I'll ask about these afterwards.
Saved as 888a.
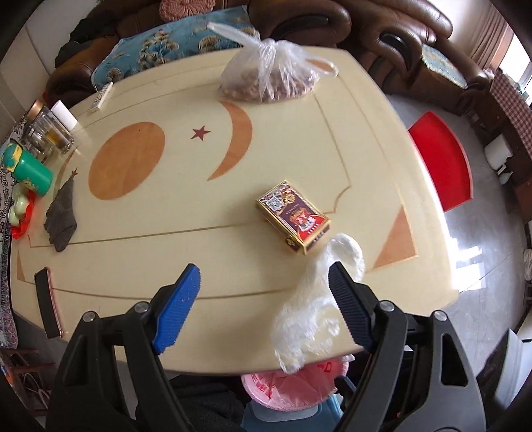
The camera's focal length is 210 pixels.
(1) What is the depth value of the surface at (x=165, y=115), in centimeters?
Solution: 37.2
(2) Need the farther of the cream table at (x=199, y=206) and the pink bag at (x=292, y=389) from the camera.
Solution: pink bag
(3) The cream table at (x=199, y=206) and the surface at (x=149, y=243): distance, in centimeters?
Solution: 10.1
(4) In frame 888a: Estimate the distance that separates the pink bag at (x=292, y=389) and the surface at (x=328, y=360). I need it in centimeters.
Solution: 33.5
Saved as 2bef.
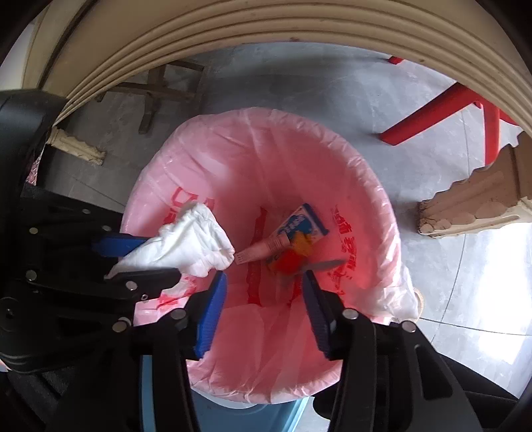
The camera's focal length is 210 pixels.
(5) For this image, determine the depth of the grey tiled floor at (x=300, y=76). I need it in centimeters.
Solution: 44.7
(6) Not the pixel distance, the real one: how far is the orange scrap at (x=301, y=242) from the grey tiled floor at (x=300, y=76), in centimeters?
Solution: 45.3
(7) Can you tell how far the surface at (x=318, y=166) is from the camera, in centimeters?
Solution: 16.4
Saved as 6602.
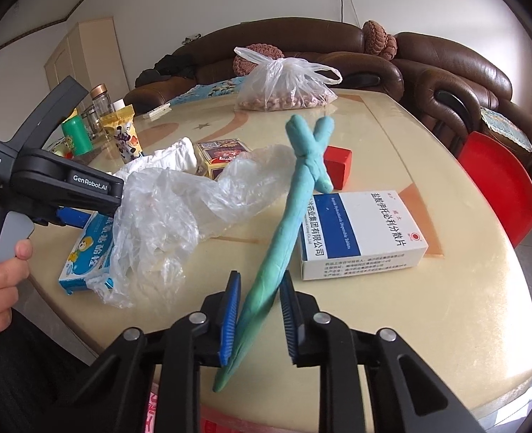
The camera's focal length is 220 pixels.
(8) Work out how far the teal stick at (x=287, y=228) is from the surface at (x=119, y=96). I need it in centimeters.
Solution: 295.3
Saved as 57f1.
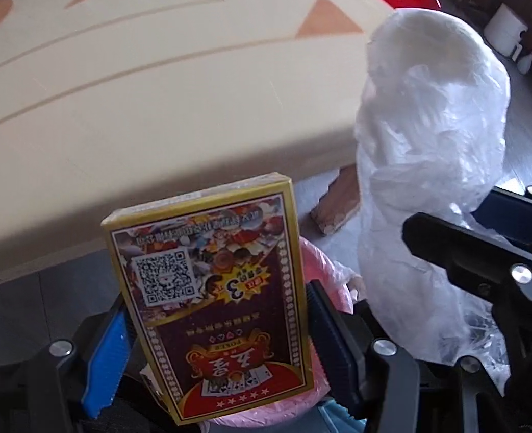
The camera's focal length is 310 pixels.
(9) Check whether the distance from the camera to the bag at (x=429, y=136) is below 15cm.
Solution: Yep
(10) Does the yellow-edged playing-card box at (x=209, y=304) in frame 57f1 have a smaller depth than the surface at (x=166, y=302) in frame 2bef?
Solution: Yep
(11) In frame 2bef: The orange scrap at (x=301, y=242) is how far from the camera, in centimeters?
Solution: 33.1
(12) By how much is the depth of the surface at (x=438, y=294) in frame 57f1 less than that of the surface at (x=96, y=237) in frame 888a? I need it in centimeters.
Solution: 17.3
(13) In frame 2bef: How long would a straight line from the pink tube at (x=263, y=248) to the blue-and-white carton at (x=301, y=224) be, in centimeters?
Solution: 7.2
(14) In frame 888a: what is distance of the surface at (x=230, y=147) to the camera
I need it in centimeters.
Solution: 33.6
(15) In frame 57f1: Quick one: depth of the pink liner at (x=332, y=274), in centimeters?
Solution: 39.1
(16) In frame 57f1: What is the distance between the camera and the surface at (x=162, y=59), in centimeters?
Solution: 24.4
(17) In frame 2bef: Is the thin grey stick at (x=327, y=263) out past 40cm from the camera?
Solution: Nope
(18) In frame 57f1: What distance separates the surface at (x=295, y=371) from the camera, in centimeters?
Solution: 11.1
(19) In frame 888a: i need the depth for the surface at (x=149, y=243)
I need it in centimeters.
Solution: 27.9
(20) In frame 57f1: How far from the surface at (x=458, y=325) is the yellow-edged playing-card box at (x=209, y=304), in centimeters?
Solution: 10.0
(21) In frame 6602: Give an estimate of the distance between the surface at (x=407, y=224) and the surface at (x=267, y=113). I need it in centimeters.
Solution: 36.8
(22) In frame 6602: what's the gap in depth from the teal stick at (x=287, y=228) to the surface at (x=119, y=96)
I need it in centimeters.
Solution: 180.2
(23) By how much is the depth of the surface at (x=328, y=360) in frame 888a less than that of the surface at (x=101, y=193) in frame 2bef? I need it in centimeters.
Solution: 40.0
